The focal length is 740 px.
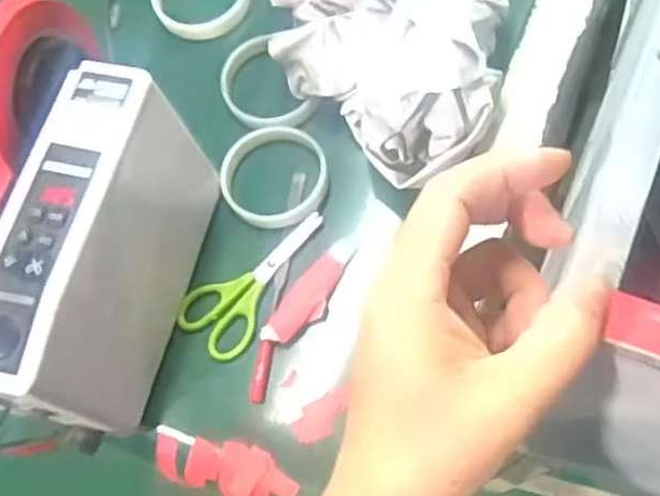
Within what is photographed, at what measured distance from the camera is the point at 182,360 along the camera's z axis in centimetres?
55.8

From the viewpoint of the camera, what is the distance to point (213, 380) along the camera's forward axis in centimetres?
54.9

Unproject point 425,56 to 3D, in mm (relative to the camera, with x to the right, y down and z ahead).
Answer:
(70, -133, 518)

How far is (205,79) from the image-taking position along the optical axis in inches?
26.42

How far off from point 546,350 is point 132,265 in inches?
14.13

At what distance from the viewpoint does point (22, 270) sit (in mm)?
442

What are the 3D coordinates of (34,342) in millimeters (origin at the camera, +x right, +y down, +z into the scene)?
(-160, 53, 429)

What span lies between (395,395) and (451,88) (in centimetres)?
36.1

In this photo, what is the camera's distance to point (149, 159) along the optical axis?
50.3cm

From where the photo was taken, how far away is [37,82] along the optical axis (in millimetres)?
497

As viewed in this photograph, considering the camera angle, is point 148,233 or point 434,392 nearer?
point 434,392

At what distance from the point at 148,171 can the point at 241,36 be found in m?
0.224

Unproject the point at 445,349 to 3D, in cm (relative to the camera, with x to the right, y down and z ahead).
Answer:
(3.3, 2.8, 20.1)

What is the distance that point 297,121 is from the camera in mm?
615

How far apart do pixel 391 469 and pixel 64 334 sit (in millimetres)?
292

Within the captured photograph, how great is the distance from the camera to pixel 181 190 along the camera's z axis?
55.6 cm

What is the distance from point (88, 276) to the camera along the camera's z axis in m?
0.459

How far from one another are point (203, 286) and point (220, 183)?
0.082m

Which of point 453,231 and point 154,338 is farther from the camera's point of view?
point 154,338

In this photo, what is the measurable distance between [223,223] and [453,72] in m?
0.213
